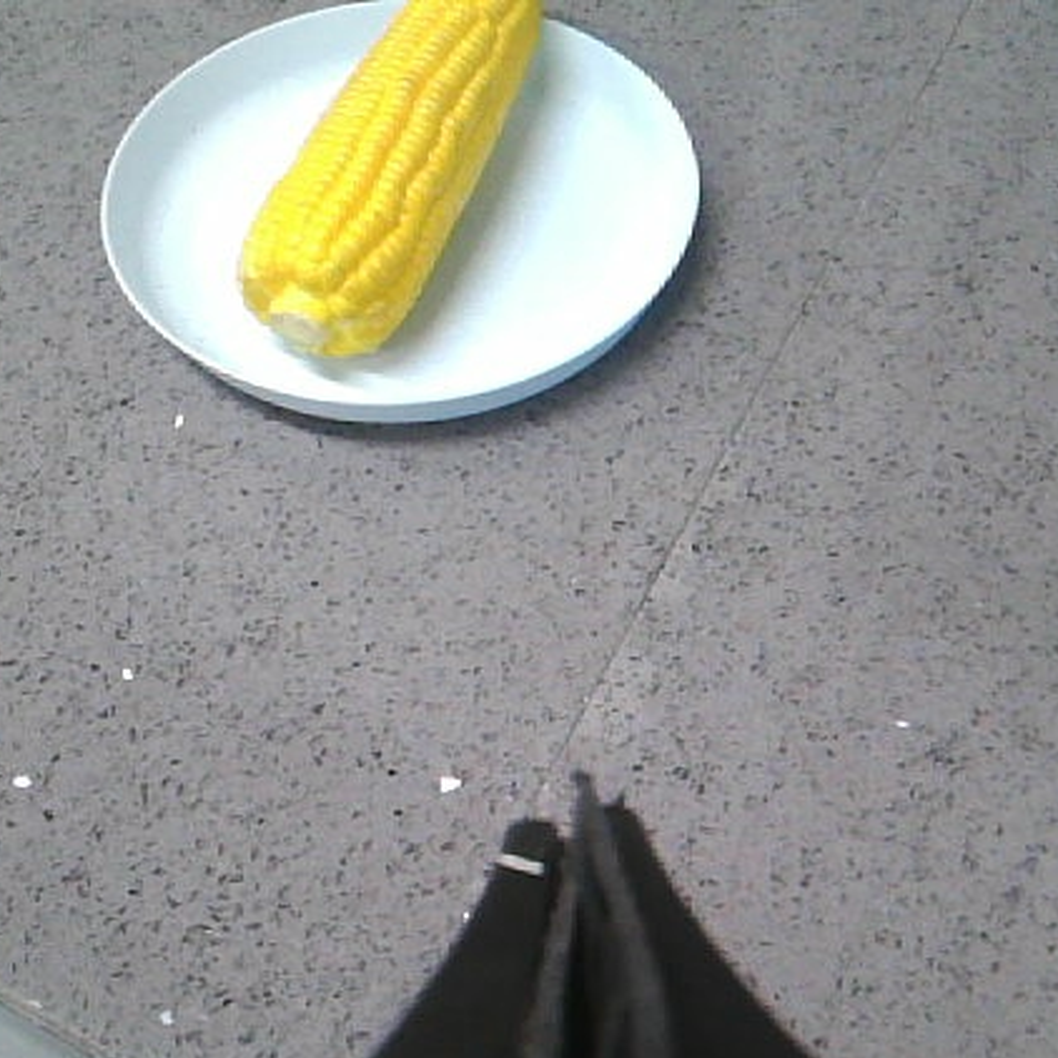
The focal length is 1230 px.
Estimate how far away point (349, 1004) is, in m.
0.273
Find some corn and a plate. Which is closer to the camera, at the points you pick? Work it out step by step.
Corn: at (344, 244), depth ≈ 33.7 cm
Plate: at (572, 236), depth ≈ 40.0 cm
Depths: 33.7 < 40.0
Answer: corn
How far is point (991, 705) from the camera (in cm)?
31.2
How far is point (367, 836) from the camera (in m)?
0.294
